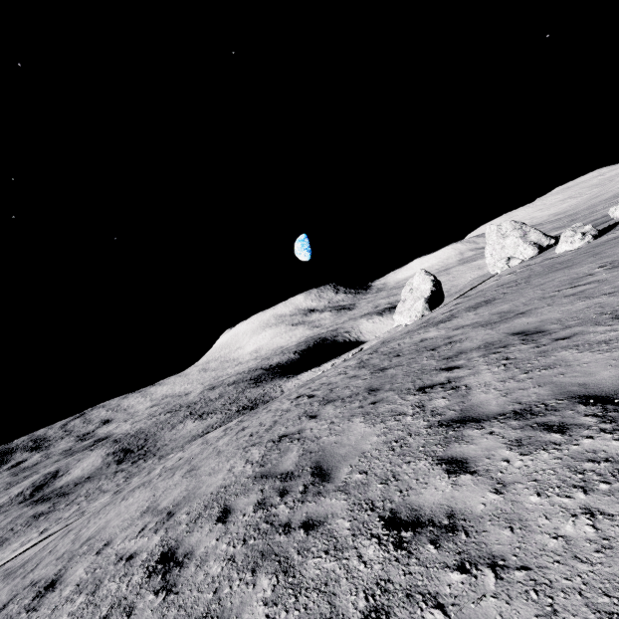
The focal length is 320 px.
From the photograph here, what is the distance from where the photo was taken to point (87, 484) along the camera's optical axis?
58138 mm

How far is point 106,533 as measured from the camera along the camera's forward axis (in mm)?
8351

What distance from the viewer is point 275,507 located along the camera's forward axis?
5089mm

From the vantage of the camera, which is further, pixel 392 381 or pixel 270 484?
pixel 392 381

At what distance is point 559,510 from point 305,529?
2.85 m

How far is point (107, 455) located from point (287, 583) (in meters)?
96.3

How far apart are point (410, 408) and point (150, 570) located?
5231 mm

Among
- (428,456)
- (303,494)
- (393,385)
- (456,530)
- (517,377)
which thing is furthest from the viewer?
(393,385)

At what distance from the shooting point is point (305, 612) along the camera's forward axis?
2.91 meters

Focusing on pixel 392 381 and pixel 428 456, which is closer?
pixel 428 456

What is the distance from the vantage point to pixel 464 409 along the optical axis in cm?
531

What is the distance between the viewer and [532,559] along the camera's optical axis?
95.9 inches

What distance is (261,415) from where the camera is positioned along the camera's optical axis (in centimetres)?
1574

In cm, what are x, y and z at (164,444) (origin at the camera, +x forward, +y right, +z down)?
(6902, -3172, 2970)

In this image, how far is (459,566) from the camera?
2.66m

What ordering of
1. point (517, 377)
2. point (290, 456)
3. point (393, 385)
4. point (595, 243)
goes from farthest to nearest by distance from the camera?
point (595, 243) → point (393, 385) → point (290, 456) → point (517, 377)

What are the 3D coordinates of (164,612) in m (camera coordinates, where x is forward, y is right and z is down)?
(3.82, -1.77, 3.71)

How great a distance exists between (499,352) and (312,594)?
6.19 m

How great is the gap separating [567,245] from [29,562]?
29.5 meters

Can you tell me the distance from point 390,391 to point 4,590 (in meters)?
11.8

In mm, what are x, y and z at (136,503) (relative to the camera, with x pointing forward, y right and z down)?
(10119, -5562, 6259)

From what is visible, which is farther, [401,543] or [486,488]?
[486,488]

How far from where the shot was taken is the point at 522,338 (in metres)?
7.40
